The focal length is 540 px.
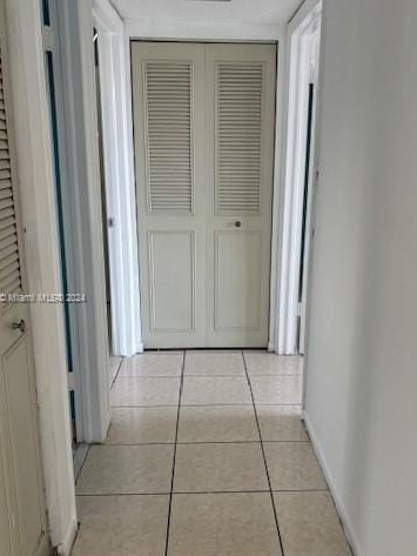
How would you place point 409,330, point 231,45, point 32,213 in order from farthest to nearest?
point 231,45
point 32,213
point 409,330

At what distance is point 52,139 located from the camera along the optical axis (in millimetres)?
2448

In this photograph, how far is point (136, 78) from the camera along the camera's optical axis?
12.0 feet

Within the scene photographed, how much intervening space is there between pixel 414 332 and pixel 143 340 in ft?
9.45

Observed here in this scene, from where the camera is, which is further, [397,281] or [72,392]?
[72,392]

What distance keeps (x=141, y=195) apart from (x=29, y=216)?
2.15m

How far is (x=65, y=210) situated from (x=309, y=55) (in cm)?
194

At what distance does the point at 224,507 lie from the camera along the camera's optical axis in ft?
7.41

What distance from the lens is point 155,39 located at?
11.8ft

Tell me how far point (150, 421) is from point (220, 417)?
1.29 feet

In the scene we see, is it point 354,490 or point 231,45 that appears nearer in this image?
point 354,490

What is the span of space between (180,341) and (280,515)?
204 centimetres

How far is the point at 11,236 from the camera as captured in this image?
163 cm

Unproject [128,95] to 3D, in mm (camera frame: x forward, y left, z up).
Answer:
(3650, 529, 1210)

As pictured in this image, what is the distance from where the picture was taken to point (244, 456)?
2636 mm

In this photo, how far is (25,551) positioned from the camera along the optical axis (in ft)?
5.50

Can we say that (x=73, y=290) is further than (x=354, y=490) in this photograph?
Yes

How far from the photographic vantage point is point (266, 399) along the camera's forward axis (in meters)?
3.28

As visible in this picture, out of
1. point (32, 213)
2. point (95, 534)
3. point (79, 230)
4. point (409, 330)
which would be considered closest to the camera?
point (409, 330)

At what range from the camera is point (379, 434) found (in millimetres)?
1709

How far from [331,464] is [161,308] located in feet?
6.62

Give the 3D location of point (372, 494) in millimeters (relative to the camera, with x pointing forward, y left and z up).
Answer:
(1781, -561, -738)

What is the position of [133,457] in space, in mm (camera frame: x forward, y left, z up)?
(2639, 371, -890)
